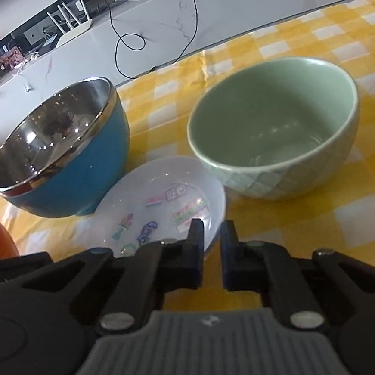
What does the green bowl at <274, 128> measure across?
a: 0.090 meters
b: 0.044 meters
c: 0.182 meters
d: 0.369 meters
a: 0.090 meters
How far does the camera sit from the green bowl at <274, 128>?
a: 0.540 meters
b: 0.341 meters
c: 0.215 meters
c: 0.215 meters
